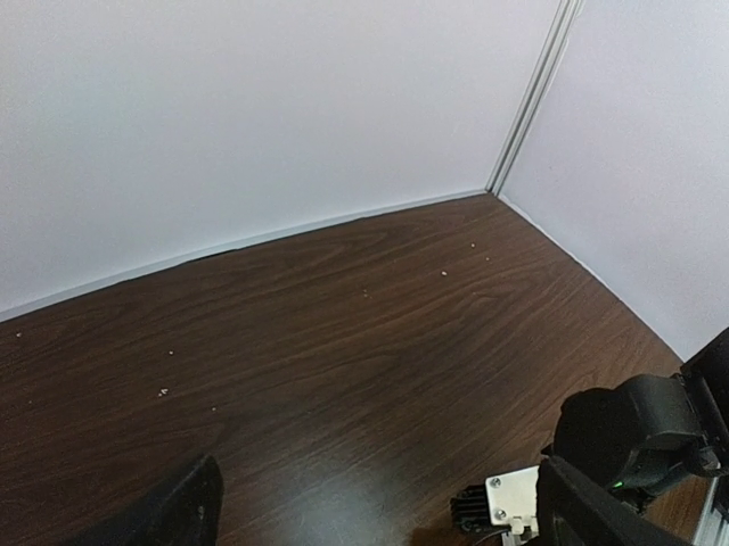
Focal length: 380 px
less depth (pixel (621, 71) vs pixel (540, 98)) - Pixel (621, 71).
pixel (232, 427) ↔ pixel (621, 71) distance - 86 cm.
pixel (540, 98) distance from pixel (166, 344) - 83 cm.
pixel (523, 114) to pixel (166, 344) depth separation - 38 cm.
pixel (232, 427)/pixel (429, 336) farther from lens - Pixel (429, 336).
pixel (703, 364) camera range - 17 cm.
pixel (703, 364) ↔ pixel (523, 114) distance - 73 cm.
